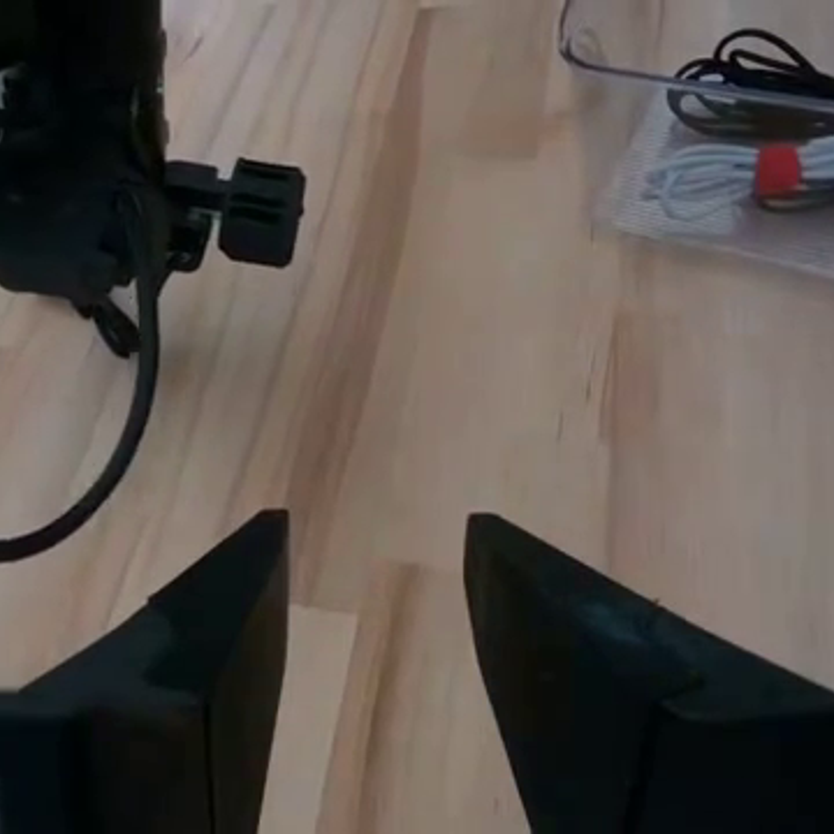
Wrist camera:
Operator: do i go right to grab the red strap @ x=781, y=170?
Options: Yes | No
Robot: Yes
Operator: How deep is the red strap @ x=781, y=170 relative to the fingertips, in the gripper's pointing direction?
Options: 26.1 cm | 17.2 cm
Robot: 26.1 cm
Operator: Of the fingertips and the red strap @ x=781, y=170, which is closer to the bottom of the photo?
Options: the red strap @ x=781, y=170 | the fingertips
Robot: the fingertips
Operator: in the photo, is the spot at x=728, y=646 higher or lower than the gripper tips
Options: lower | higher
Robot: lower
